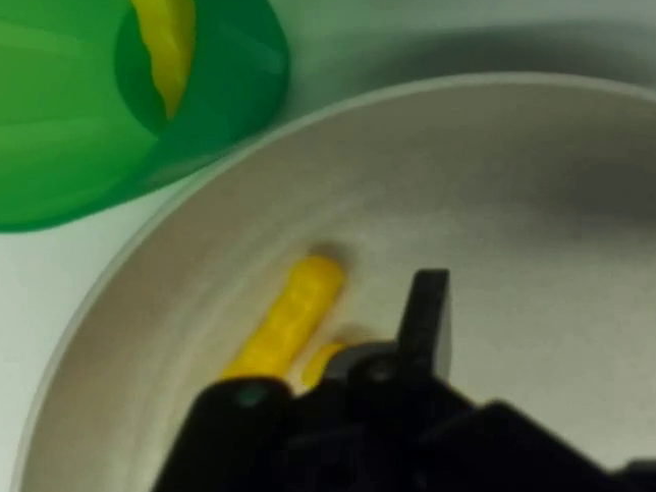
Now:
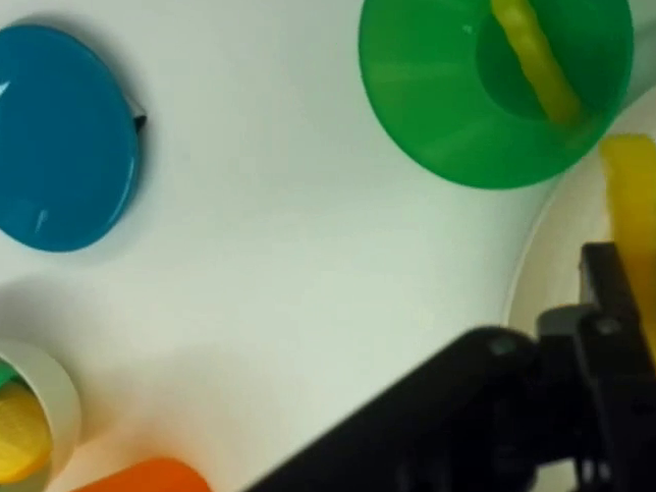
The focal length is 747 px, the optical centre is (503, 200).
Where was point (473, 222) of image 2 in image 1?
[60, 254]
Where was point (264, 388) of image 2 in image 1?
out of view
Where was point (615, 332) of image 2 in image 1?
on the gripper
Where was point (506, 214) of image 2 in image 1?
[108, 255]
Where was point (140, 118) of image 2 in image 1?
out of view
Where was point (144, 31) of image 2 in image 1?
out of view
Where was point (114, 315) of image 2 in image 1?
out of view
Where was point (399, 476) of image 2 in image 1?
on the gripper
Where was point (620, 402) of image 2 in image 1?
on the gripper
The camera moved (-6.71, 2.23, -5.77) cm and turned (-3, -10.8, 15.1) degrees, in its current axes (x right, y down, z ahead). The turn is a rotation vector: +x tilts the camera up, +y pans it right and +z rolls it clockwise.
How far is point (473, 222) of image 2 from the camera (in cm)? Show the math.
Match in image 1: (60, 254)
Lens distortion: small
Without the rotation = (60, 254) rotated by (3, 10.8, -15.1) degrees = (255, 298)
Disparity in x = 255 - 473 = -218 px
Pixels from centre = 255 - 503 = -248 px
Depth = (focal length × move right - pixels from centre × move ahead) / disparity = (747 × (-6.71) - (-248) × (-5.77)) / (-218) = (-5012.37 - 1430.96) / (-218) = -6443.33 / (-218) = 29.6 cm
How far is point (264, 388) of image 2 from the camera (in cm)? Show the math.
Match in image 1: out of view, so can't triangulate
Depth by eye ≈ 33.2 cm
